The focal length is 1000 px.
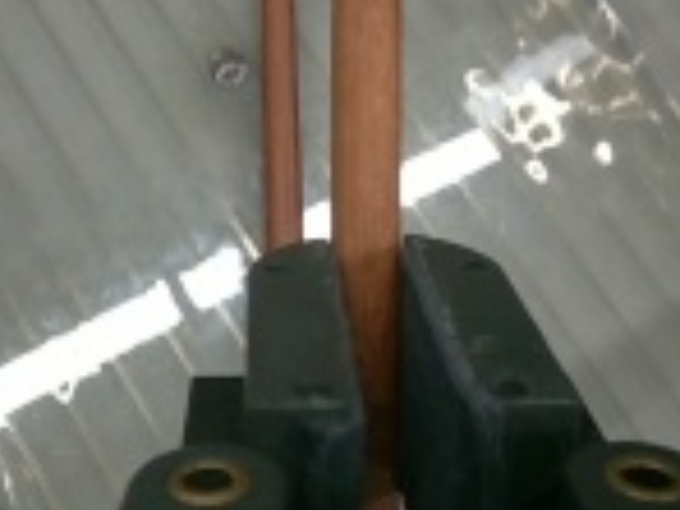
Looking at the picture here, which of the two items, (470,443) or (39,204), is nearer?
(470,443)

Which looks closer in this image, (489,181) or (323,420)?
(323,420)

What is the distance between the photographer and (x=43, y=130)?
0.594 feet

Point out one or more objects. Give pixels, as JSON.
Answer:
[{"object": "brown chopstick", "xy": [369, 25]}]

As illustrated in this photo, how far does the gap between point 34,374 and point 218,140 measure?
54 millimetres

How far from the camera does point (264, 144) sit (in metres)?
0.186

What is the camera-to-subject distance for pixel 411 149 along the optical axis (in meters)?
0.191

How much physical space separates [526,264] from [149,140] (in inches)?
2.89

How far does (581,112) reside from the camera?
19.9cm

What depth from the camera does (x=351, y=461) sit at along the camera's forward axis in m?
0.073

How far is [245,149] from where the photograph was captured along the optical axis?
186mm

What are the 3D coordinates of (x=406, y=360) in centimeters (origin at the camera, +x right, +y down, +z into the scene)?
(0.6, 1.0, 9.1)

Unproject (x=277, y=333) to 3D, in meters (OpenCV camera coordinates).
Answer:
(-0.005, 0.006, 0.082)

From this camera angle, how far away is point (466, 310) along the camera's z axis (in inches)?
3.34

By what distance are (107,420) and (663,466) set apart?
115mm

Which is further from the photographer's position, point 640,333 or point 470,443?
point 640,333

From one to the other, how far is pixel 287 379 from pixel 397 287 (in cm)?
1.9

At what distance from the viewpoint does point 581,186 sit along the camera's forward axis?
195 mm
